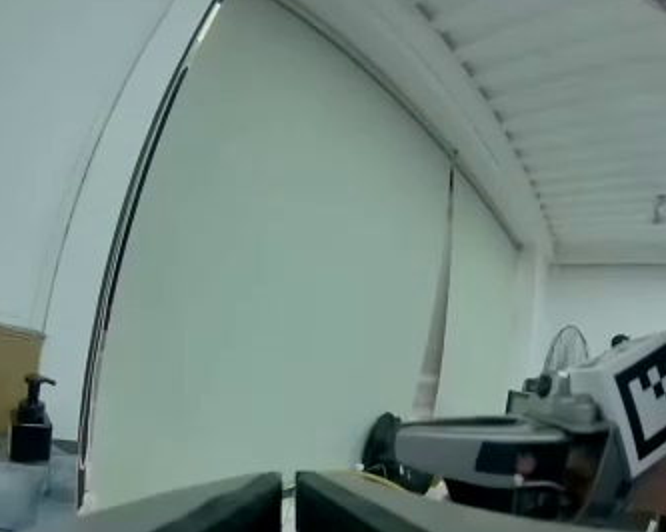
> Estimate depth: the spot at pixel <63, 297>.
438 millimetres.
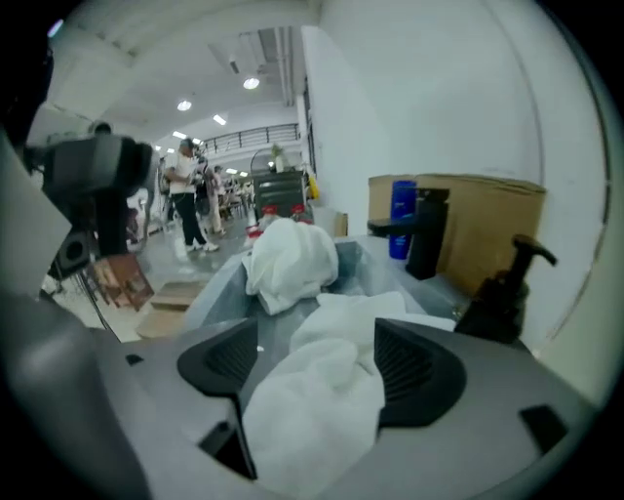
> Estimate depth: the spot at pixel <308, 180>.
2283 millimetres.
